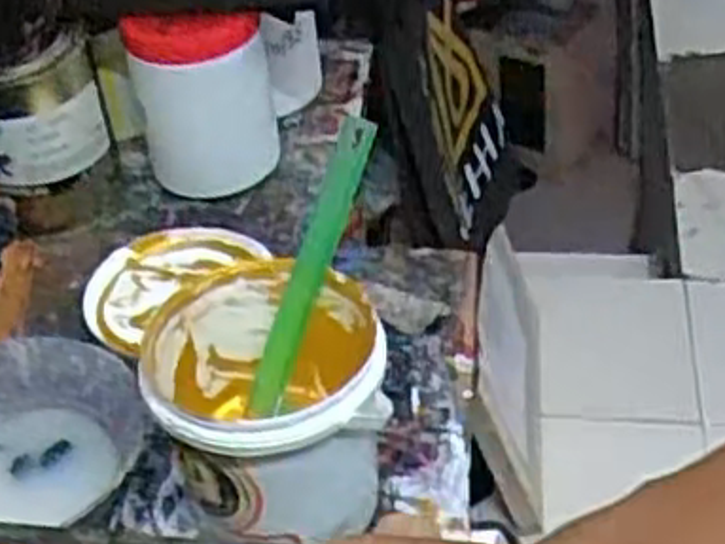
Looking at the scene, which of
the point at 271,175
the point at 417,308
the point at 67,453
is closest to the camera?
the point at 67,453

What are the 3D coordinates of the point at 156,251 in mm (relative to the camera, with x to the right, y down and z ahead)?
(-149, -15, 883)

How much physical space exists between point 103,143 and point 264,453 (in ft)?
1.209

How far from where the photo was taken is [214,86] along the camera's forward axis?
886 mm

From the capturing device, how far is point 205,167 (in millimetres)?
947

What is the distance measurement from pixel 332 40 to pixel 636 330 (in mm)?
991

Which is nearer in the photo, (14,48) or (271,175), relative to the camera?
(14,48)

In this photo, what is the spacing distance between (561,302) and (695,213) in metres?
0.372

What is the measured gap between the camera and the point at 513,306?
74.42 inches

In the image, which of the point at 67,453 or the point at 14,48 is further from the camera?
the point at 14,48

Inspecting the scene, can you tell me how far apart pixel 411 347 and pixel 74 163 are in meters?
0.283

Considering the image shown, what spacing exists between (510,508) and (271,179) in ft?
2.417

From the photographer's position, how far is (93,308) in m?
0.863

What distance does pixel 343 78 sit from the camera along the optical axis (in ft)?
3.486

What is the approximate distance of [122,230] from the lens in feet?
3.037

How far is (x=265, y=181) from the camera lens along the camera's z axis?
95.7cm

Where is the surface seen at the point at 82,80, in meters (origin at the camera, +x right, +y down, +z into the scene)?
(-0.206, -0.140, 0.899)

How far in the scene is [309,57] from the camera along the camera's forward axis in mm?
992

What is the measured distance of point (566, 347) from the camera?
1.877m

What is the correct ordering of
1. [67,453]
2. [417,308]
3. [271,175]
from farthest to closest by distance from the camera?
[271,175], [417,308], [67,453]

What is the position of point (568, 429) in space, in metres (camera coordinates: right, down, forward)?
(0.296, 0.226, 1.795)

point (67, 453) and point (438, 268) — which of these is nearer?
point (67, 453)

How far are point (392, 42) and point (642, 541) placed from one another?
989mm
